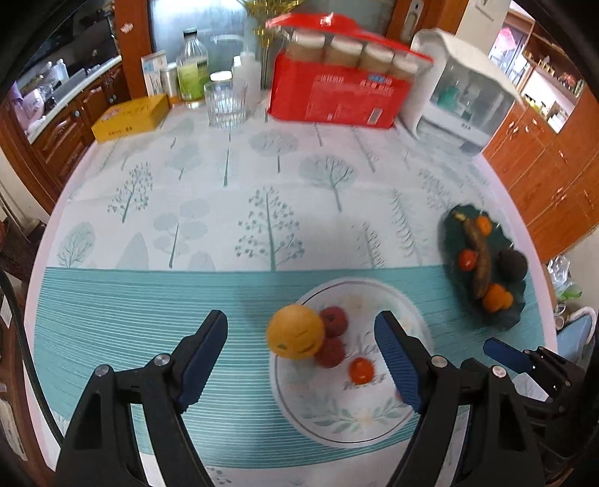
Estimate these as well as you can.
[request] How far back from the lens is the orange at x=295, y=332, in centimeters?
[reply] 19
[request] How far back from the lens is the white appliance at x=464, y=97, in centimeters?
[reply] 33
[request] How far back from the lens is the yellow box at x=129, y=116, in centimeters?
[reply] 32
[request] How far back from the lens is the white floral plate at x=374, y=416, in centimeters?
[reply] 20
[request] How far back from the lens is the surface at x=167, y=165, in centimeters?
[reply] 32
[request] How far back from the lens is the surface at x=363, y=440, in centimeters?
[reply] 19
